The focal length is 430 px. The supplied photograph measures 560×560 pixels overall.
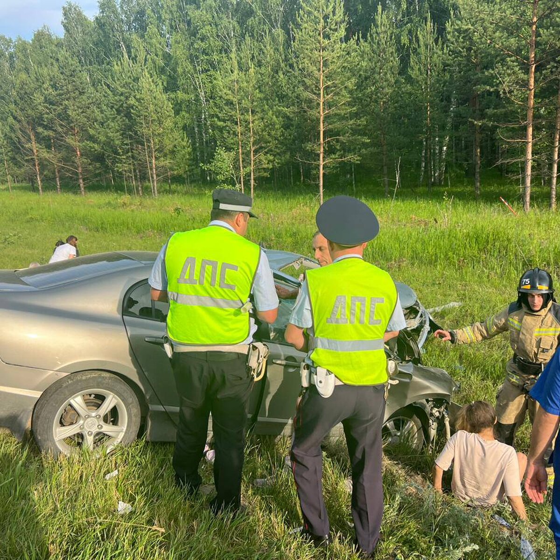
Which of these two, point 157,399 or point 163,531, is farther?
point 157,399

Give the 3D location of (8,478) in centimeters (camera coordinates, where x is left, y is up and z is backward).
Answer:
(158, -115, -250)

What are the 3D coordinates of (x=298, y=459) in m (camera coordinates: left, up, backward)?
(-0.09, -0.92, -2.20)

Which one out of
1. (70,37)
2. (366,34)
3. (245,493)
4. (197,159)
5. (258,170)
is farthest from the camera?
(70,37)

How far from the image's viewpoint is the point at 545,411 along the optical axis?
1.75 meters

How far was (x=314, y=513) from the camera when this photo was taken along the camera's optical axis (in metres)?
2.26

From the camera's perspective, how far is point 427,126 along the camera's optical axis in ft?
93.0

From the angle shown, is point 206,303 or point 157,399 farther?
point 157,399

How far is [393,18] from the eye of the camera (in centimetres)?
4347

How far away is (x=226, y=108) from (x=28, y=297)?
92.7 feet

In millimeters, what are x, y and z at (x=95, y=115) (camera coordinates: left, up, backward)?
(17395, 15587, -40688)

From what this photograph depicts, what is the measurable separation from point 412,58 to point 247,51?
12233 millimetres

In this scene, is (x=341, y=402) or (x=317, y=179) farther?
(x=317, y=179)

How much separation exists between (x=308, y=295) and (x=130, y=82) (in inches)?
1733

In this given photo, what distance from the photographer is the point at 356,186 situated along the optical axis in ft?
108

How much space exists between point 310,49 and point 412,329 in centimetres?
2272

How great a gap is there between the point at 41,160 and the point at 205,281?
1885 inches

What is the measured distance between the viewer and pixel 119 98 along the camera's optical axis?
40.0 metres

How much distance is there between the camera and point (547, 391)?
175cm

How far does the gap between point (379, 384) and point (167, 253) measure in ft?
4.44

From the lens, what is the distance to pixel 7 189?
165 ft

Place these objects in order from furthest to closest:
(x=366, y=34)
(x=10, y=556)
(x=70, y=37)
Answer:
(x=70, y=37), (x=366, y=34), (x=10, y=556)

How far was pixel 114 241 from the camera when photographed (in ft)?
48.2
